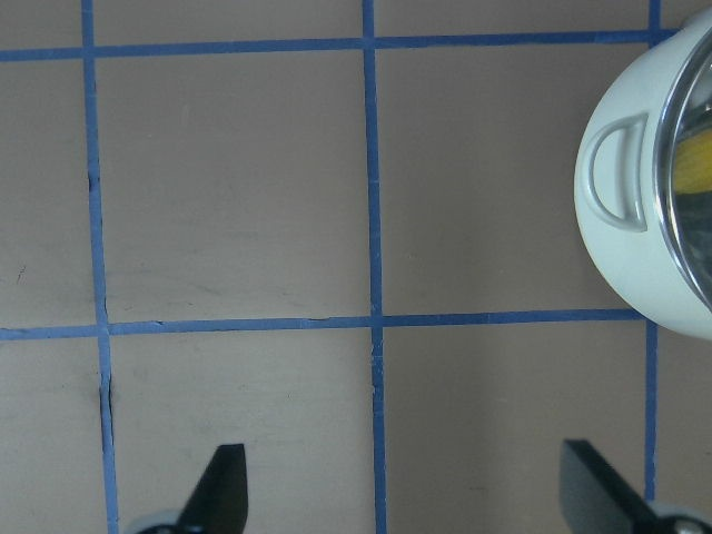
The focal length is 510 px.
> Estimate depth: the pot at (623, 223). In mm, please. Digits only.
323
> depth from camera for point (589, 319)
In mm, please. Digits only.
449
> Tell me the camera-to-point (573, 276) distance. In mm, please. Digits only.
447
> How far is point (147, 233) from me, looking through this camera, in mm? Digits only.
447
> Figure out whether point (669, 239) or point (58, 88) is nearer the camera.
point (669, 239)
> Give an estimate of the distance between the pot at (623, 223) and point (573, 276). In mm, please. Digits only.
130
